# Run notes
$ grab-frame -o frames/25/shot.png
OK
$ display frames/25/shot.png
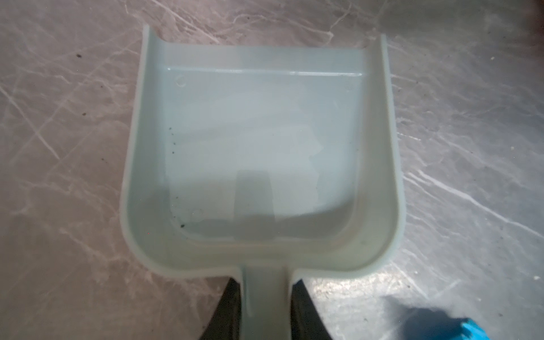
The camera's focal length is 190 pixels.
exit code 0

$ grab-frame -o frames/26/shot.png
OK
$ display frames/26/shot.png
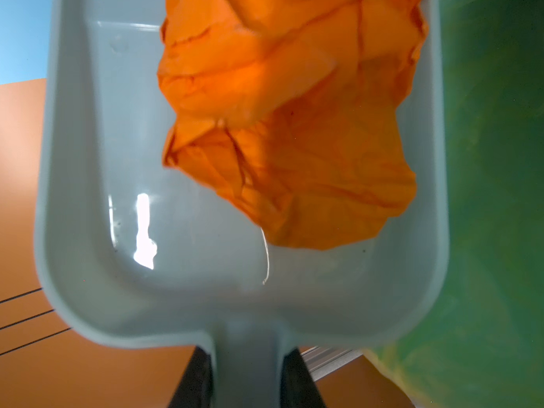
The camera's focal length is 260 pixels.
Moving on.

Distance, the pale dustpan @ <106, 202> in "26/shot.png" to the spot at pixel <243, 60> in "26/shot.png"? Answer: 71 millimeters
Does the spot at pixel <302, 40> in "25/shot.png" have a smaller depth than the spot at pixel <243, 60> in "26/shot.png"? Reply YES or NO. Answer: NO
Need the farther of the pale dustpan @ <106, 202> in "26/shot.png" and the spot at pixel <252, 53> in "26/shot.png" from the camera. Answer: The pale dustpan @ <106, 202> in "26/shot.png"
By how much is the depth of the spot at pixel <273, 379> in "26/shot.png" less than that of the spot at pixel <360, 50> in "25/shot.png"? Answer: 36 millimeters
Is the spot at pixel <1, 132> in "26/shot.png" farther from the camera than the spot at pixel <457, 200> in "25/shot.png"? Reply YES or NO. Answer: YES
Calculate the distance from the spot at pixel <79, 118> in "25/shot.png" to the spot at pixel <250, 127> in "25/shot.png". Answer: 97 millimeters
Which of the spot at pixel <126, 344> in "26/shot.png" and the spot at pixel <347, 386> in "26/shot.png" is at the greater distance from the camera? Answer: The spot at pixel <347, 386> in "26/shot.png"
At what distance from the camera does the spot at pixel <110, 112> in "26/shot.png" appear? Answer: 95 millimeters
